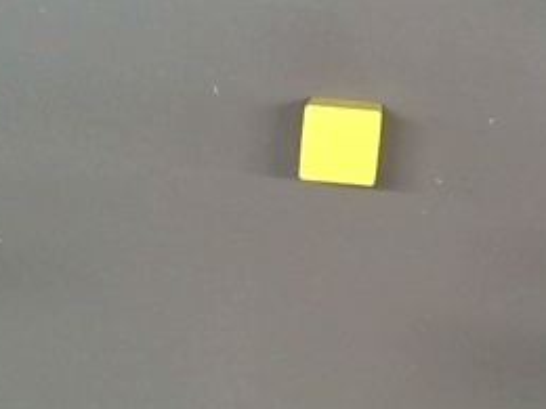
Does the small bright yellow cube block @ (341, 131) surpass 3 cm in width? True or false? True.
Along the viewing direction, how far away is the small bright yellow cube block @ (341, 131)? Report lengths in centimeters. I'd estimate 52.0 cm.
